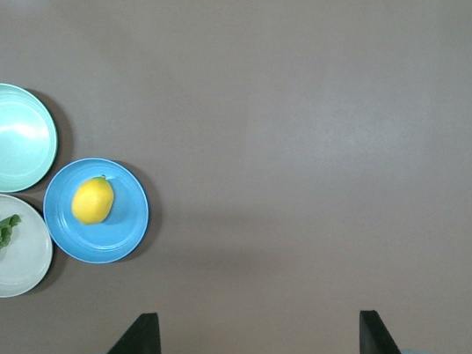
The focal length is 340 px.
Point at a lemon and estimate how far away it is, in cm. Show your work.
Pixel: (92, 201)
Edge pixels: (80, 220), (107, 180)
Span in the image = √((107 - 80)² + (220 - 180)²) = 48 px
Actual span ≈ 8.4 cm
Distance = focal length · actual span / span in the image = 340 · 8.4 / 48 = 59.5 cm
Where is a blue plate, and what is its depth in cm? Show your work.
Pixel: (106, 242)
Edge pixels: (44, 210), (148, 210)
Span in the image = 148 - 44 = 104 px
Actual span ≈ 19.7 cm
Distance = focal length · actual span / span in the image = 340 · 19.7 / 104 = 64.4 cm
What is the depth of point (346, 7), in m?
0.610
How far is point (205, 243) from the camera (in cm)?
65.5
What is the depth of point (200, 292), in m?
0.664
